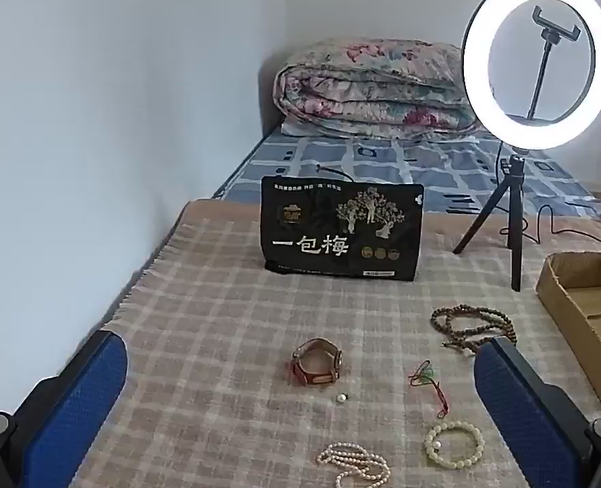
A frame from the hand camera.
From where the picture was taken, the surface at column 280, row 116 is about 1.595 m away.
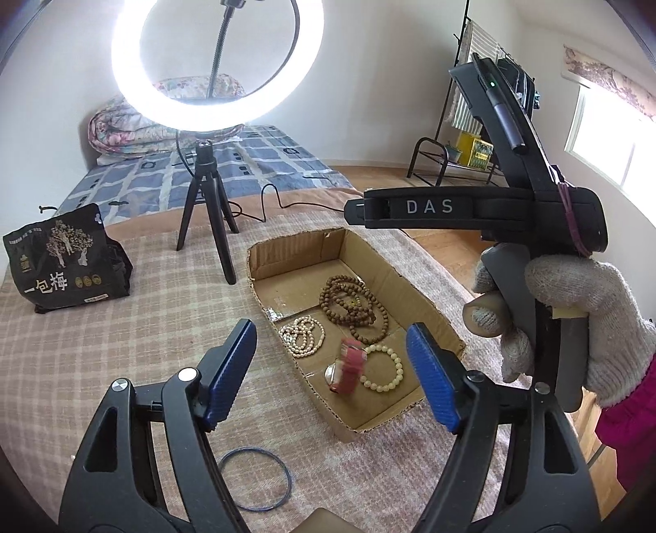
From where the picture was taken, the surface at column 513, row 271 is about 0.117 m away.
